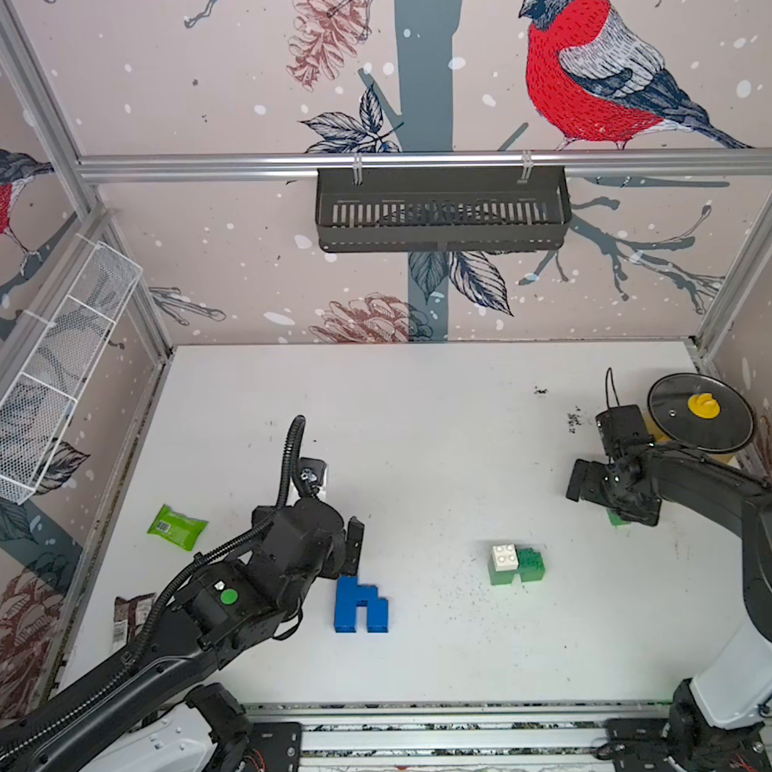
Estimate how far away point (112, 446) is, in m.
1.132
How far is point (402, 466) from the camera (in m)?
1.041
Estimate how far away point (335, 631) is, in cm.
84.5
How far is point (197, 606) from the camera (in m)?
0.533
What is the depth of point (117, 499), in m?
1.057
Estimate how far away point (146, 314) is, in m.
1.173
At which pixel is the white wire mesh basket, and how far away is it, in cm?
(8, 461), 72.9 cm
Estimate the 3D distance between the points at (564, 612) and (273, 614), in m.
0.527
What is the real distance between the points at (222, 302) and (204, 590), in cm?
79.3
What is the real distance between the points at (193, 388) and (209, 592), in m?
0.707
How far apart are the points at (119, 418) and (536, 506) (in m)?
0.834
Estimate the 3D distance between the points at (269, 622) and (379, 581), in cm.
38.2
